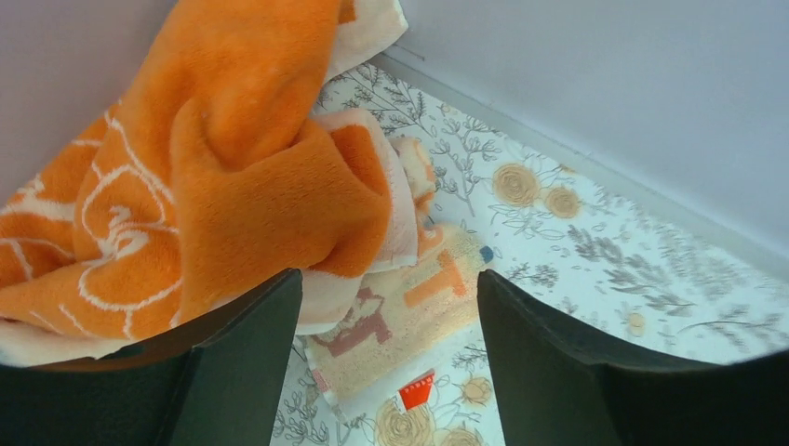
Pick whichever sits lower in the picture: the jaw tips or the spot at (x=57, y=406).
In the picture, the spot at (x=57, y=406) appears lower than the jaw tips.
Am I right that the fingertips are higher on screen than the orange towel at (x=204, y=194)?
No.
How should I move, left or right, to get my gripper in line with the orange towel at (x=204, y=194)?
The orange towel at (x=204, y=194)? left.
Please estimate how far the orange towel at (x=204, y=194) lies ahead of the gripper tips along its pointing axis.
Around 4.5 centimeters to go.
